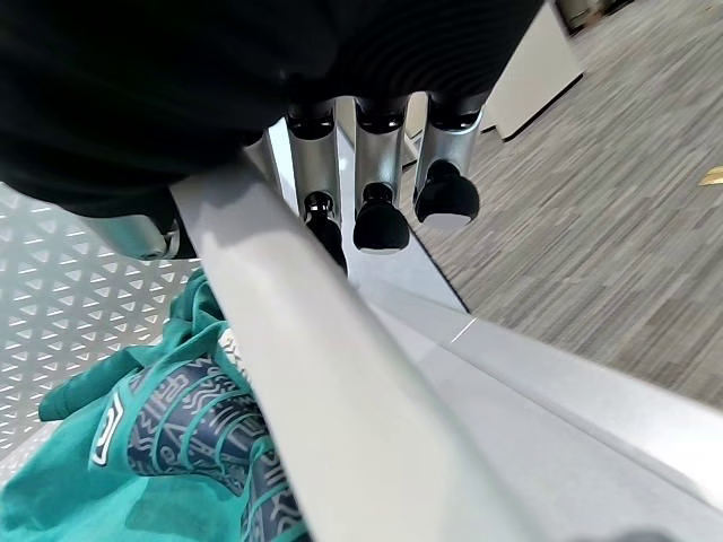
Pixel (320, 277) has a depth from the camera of 62mm.
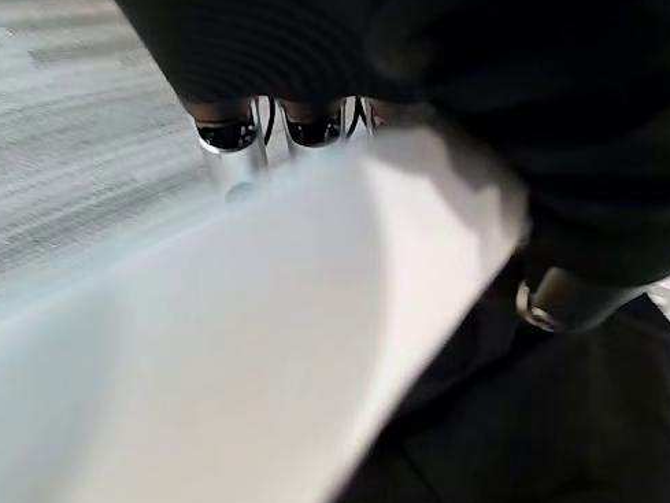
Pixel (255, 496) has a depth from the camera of 62mm.
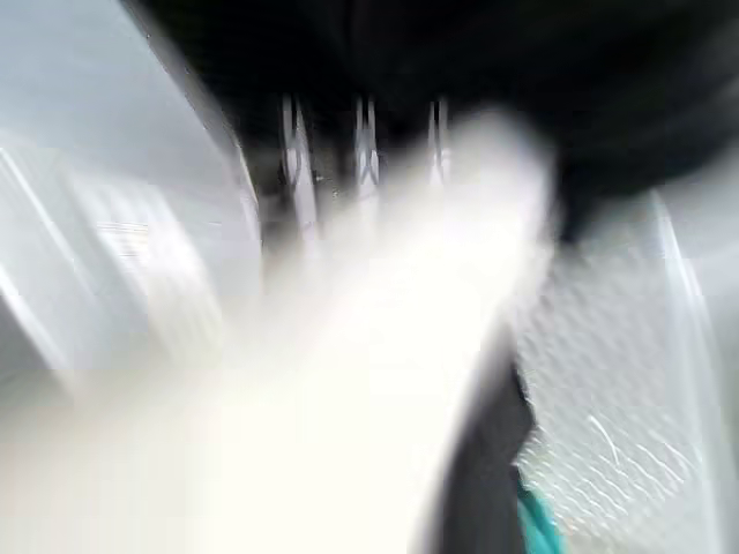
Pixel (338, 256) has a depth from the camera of 90mm.
